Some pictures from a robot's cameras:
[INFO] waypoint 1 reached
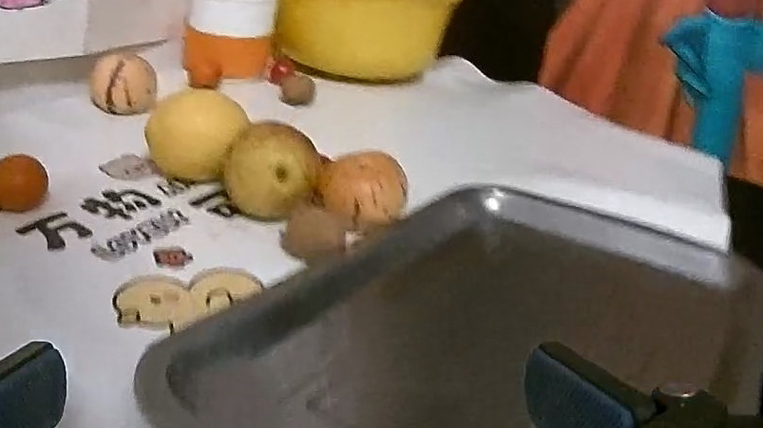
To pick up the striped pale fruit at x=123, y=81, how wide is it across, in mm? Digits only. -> 53
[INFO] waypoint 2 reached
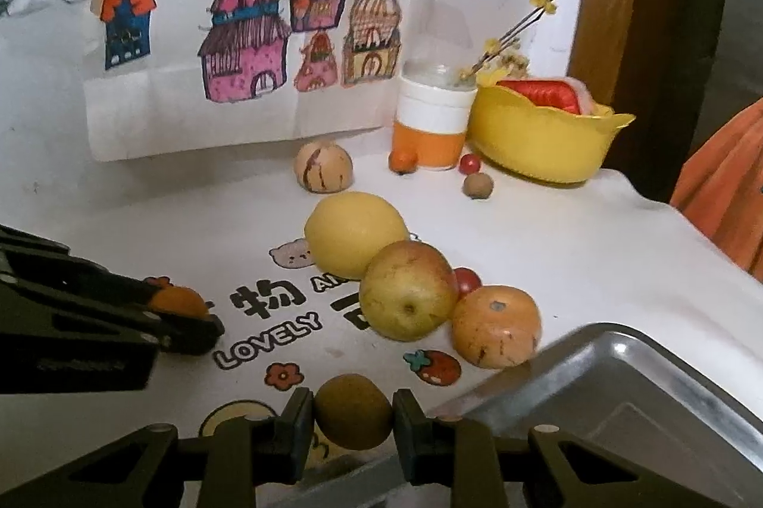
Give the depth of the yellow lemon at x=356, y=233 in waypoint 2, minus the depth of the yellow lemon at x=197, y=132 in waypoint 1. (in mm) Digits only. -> -145
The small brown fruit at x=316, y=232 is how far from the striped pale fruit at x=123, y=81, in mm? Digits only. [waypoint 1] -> 228
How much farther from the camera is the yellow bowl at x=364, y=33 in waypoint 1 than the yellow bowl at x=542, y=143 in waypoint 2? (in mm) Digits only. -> 223
